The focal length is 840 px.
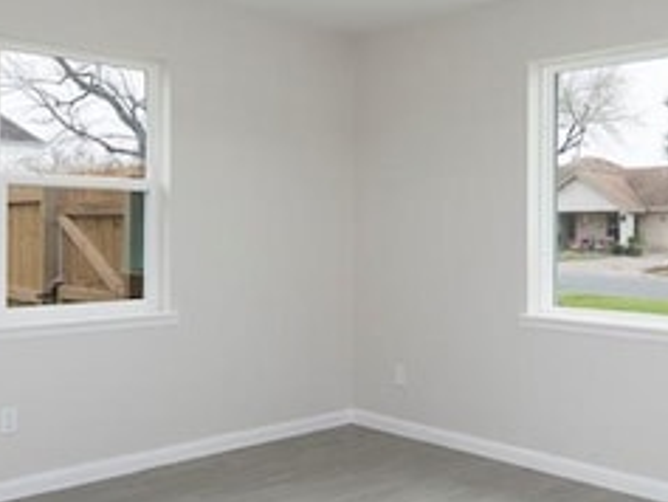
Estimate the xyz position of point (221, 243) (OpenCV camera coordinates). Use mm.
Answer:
(-601, -44, 4923)

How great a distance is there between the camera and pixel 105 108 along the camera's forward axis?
4.64 meters

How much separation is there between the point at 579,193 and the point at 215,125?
2065 mm

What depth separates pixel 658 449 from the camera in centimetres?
377

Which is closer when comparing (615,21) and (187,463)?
(615,21)

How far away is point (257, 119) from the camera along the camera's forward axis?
5.04 metres

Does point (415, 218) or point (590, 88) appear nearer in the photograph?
point (590, 88)

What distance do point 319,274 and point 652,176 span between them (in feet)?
7.27

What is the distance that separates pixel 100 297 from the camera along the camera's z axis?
15.3ft

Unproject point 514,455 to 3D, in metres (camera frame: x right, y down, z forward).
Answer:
(1.00, 1.11, 4.47)

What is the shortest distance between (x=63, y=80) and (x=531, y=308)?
2.68 metres

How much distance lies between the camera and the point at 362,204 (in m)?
5.46

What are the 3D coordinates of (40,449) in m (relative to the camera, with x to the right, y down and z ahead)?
(-1.36, 0.95, 4.32)

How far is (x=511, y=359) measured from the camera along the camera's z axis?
450 cm

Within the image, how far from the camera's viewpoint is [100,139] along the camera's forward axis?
15.2 ft

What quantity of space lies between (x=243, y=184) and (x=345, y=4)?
3.88ft

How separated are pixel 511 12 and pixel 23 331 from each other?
2.93m

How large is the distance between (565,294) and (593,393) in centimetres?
60

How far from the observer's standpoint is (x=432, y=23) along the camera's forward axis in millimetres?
4918

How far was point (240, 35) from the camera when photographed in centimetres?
494
